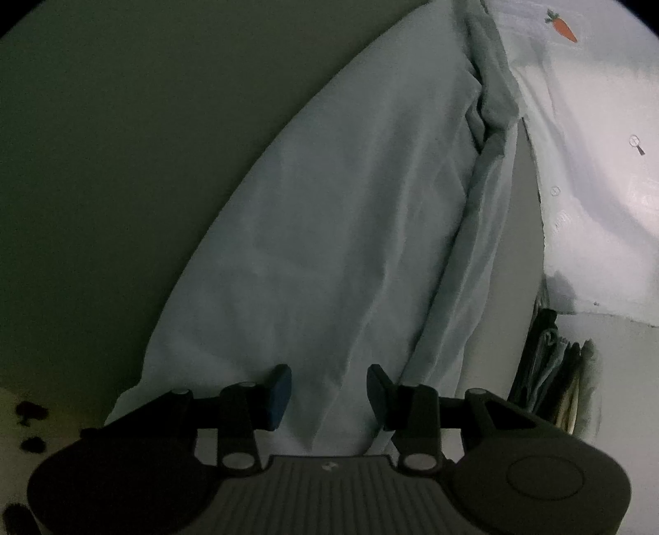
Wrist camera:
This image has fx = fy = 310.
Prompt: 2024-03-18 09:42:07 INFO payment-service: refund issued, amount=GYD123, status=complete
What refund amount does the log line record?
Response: The log line records a refund of GYD123.

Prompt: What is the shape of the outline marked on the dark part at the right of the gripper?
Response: It is a rounded oval.

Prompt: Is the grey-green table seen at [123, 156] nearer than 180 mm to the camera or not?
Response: Yep

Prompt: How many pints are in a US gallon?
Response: Eight pints

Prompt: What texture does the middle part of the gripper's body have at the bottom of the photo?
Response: It has a ribbed texture of parallel ridges.

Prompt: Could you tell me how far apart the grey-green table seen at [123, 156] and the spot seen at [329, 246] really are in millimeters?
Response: 95 mm

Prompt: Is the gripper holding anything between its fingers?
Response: No, its fingers are open with nothing gripped between them.

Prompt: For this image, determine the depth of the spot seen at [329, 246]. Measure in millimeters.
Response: 139 mm

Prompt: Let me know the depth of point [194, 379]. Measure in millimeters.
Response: 103 mm

